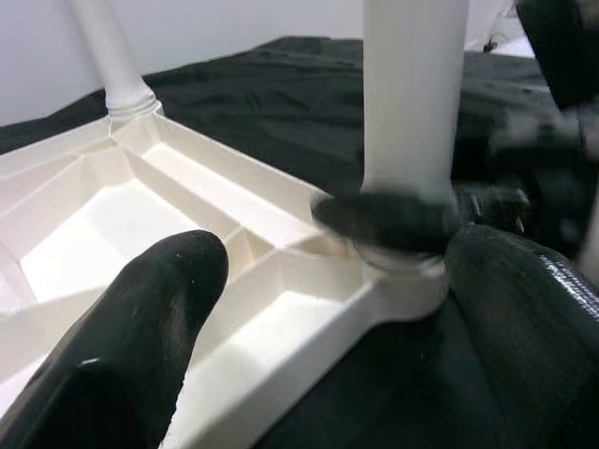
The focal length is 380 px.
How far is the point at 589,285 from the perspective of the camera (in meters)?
0.07

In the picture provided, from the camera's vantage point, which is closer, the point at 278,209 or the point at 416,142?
the point at 416,142

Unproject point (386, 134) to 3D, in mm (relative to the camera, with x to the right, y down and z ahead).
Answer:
(34, -36, 153)

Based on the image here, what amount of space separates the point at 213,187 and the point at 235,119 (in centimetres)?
15.6

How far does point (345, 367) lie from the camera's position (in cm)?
17.8

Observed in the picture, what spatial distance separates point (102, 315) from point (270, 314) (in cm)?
13.9

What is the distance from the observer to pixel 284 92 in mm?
477

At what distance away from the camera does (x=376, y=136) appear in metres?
0.16

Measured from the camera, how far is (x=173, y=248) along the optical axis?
8.2 cm

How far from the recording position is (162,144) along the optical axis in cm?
38.4

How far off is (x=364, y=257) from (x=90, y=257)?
192mm

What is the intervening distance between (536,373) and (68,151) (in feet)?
1.34

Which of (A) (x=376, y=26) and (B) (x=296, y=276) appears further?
(B) (x=296, y=276)

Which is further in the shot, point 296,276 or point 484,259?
point 296,276

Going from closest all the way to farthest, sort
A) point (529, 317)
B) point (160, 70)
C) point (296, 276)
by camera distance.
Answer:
point (529, 317) < point (296, 276) < point (160, 70)

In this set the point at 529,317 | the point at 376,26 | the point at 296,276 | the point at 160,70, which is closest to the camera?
the point at 529,317

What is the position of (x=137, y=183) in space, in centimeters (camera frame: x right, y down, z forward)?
(-14.6, -3.5, 33.1)

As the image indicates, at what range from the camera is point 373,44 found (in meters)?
0.14

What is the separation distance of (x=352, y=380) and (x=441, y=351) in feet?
0.15

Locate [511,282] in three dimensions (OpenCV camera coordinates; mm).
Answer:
(40, 11, 71)

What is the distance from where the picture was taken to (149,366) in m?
0.06

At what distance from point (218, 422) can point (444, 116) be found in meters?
0.14

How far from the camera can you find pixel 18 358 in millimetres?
185
